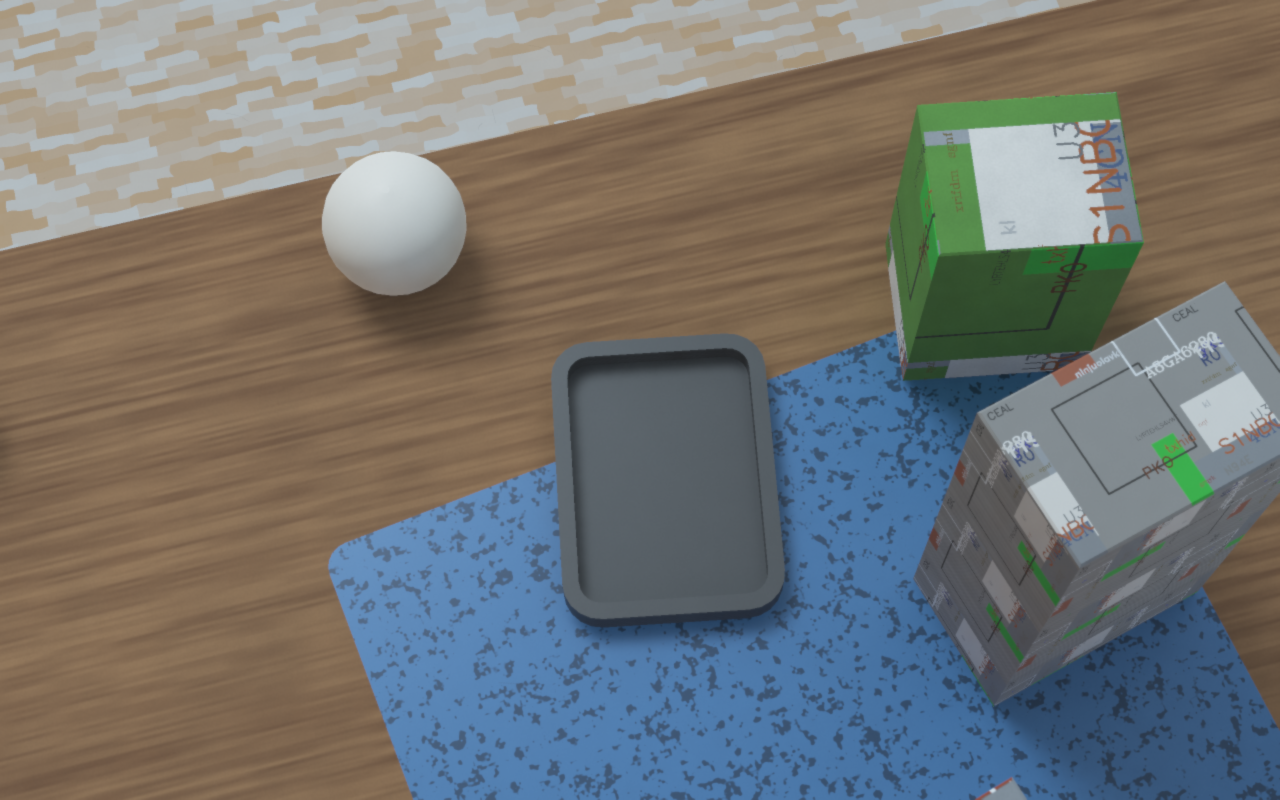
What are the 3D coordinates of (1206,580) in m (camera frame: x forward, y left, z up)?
(0.776, -0.212, -0.067)

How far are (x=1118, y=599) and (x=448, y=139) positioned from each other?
1131mm

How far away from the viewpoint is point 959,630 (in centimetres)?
76.7

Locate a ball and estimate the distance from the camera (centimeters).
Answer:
[394,223], 79.3 centimeters

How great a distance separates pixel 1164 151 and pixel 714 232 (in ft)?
0.627

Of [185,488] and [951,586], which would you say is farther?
[185,488]

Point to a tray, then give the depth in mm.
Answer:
(666, 481), 806 mm

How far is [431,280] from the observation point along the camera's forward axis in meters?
0.814

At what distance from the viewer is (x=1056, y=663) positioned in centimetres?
76.2

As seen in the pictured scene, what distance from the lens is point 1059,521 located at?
621mm

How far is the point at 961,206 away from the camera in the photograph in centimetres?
72.7

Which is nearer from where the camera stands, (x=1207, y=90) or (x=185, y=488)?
(x=185, y=488)

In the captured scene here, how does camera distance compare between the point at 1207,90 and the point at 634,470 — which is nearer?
the point at 634,470

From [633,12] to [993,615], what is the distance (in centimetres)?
116.0

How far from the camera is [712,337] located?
82.0 cm

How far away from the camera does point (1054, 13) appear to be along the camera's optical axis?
88.9 cm

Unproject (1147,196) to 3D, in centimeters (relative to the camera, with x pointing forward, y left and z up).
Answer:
(85.5, -20.9, 8.4)

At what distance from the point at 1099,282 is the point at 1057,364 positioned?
0.246ft

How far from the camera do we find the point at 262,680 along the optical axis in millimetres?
781
